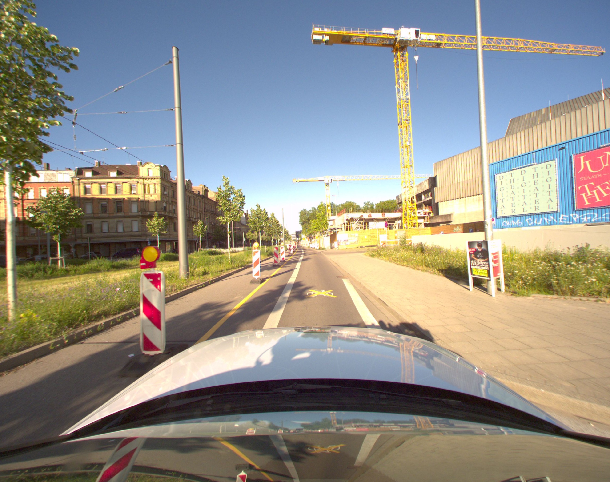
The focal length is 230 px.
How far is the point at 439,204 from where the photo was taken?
55378 millimetres

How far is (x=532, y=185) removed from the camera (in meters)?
20.4

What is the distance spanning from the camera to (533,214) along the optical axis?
20.5 metres

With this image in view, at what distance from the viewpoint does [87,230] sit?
46.7 m

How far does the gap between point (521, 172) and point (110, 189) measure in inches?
2585

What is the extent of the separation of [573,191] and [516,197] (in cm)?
368

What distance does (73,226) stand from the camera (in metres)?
16.1

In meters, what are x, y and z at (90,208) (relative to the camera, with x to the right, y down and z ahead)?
(-44.73, -6.34, 46.54)

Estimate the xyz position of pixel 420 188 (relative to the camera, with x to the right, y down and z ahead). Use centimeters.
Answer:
(3009, -1376, 6191)

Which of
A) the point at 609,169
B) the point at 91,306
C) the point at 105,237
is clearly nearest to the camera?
the point at 91,306

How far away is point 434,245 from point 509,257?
825 cm

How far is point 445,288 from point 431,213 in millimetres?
56208

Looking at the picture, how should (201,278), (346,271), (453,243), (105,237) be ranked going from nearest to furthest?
(201,278) → (346,271) → (453,243) → (105,237)

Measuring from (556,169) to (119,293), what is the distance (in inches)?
1164

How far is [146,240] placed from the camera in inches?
1776

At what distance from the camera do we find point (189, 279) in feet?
28.8

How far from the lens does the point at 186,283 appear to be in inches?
314

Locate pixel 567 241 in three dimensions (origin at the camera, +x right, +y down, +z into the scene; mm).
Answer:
(8977, 77, 7941)

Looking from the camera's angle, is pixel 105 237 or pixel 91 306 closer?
pixel 91 306

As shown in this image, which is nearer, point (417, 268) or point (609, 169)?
point (417, 268)

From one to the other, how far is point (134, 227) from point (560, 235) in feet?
198

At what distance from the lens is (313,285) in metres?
8.17

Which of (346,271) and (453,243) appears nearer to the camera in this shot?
(346,271)
